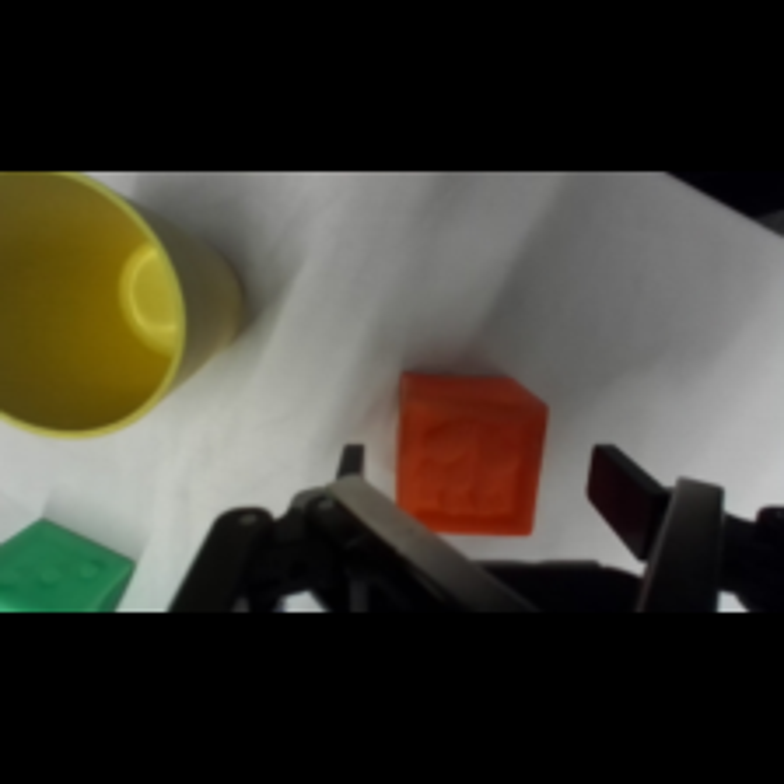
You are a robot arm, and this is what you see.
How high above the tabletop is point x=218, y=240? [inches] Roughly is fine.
It's 0 inches up.
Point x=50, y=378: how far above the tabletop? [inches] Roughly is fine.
It's 2 inches up.
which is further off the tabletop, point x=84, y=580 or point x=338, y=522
It's point x=338, y=522.
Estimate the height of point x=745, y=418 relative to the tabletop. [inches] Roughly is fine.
Its height is 0 inches.
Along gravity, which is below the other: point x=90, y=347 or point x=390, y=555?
It's point x=90, y=347.
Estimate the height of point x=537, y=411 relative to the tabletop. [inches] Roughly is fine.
Its height is 2 inches.
